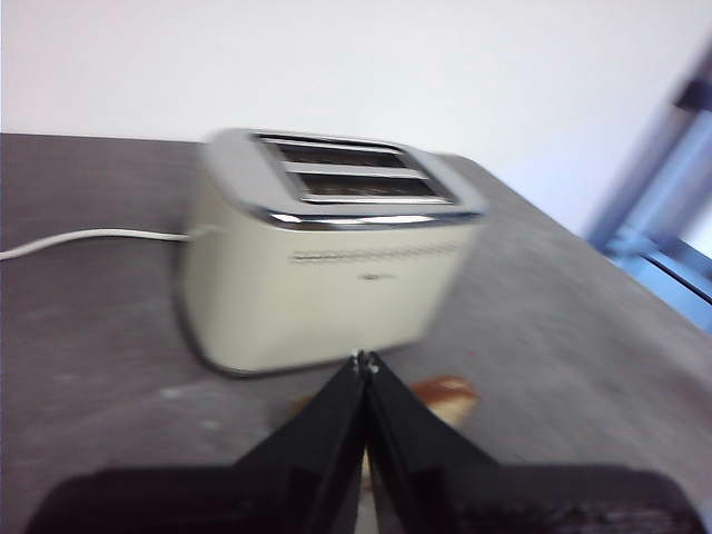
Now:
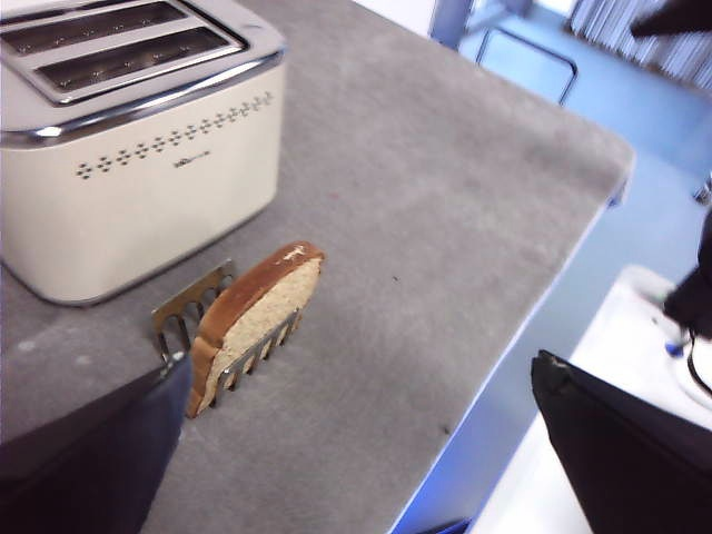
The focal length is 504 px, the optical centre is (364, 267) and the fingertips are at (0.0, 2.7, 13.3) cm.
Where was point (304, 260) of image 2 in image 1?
[462, 397]
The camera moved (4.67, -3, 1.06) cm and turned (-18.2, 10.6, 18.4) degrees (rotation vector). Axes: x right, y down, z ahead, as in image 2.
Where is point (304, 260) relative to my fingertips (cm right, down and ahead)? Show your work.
Same point in image 1: (462, 397)
Lens distortion: small
With the camera's turn undone = (462, 397) rotated by (18.2, -10.6, -18.4) degrees = (376, 214)
Parallax in x = 376 − 304 = 72 px
Pixels from centre = 376 − 364 = 12 px
Depth = (focal length × move right − pixels from centre × move ahead) / parallax = (504 × 4.67 − 12 × 1.06) / 72 = (2353.68 − 12.72) / 72 = 2340.96 / 72 = 32.5 cm
Right of the camera = (x − centre x) × depth / focal length = (304 − 364) × 32.5 / 504 = -3.9 cm
Down from the camera = (y − centre y) × depth / focal length = (260 − 267) × 32.5 / 504 = -0.5 cm
Offset = (right, down, depth) − fingertips = (-3.9, -0.5, 32.5) − (0.0, 2.7, 13.3) = (-3.9, -3.2, 19.2) cm
Would the fingertips close on that exact spot? no
